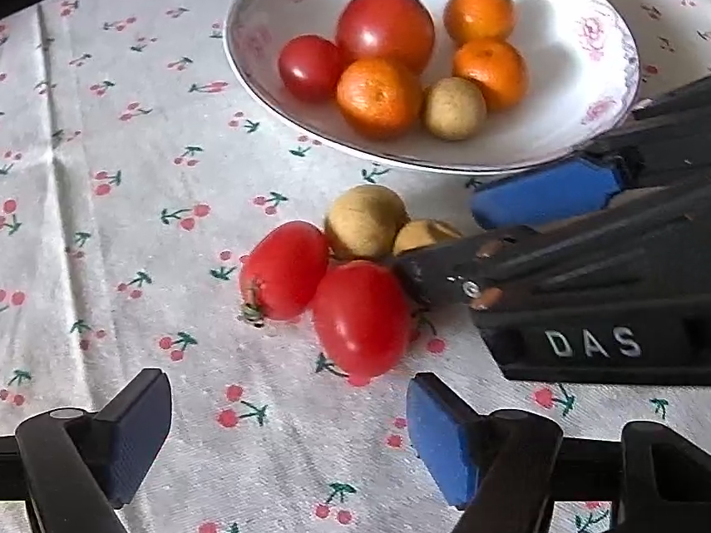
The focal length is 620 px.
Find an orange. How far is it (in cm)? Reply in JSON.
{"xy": [379, 98], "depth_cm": 22.3}
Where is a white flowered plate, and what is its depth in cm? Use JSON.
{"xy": [578, 49], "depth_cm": 26.3}
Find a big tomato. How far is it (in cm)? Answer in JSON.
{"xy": [384, 23], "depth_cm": 23.8}
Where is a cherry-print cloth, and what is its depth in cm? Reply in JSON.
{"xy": [33, 218], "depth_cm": 23.9}
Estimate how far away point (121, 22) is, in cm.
32.4
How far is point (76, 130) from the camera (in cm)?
27.0
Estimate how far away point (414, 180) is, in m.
0.240
